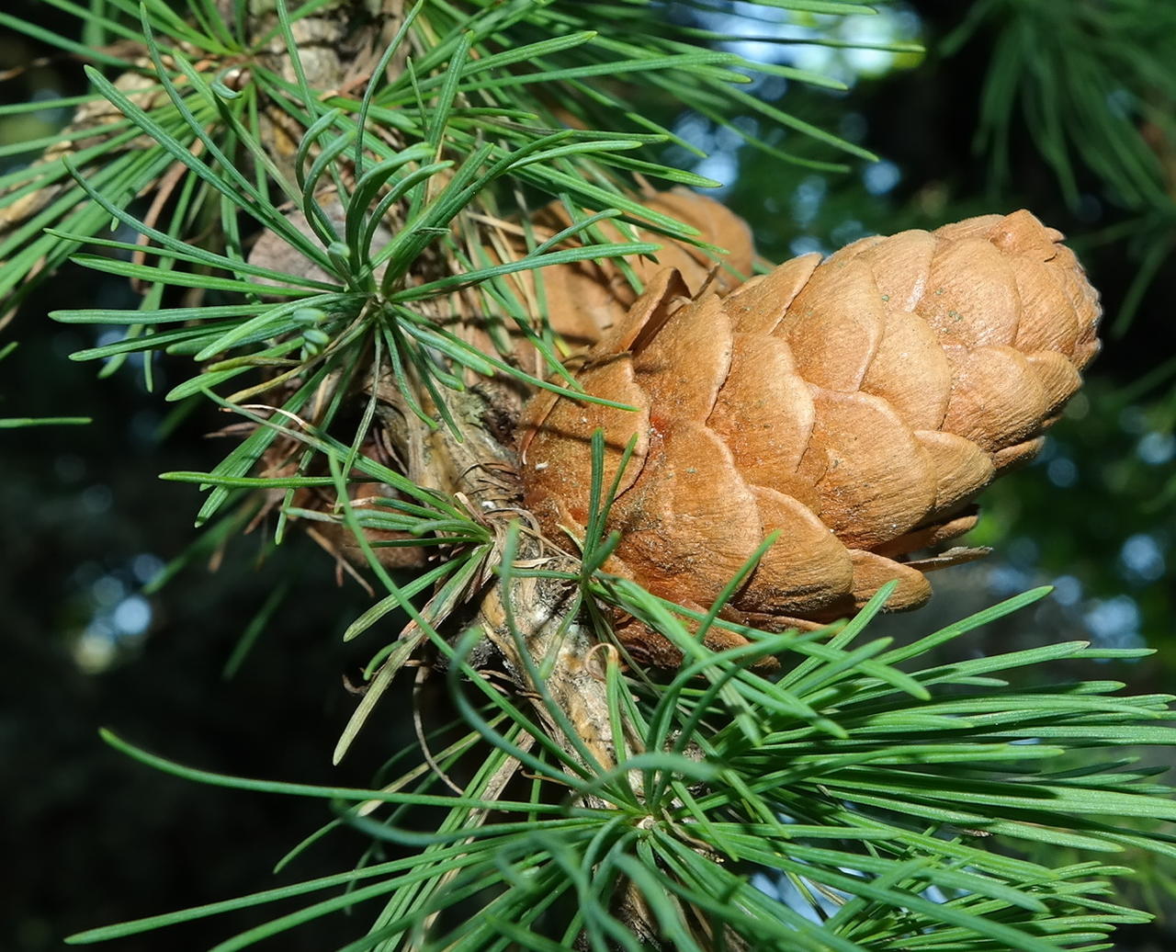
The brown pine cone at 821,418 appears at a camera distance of 7.9 centimeters.
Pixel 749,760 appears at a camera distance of 8.1 centimeters.
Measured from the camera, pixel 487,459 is 9.0 centimeters away.
